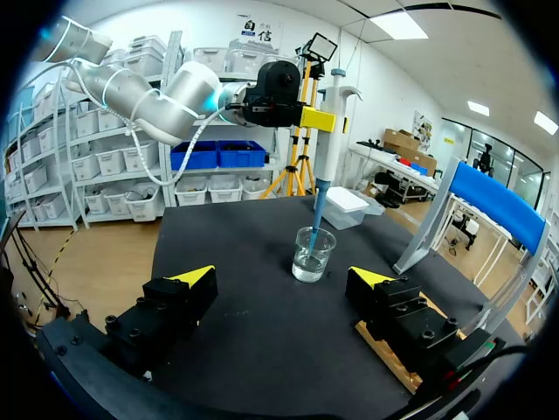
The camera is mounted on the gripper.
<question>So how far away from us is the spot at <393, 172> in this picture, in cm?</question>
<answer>293.8 centimetres</answer>
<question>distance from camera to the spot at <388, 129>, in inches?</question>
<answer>105.9 inches</answer>
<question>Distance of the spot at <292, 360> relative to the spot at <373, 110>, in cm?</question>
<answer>333.3 centimetres</answer>
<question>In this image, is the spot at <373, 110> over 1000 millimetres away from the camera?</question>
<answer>yes</answer>
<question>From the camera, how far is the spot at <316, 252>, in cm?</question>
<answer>27.0 centimetres</answer>
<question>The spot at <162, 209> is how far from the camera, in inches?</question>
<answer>60.7 inches</answer>
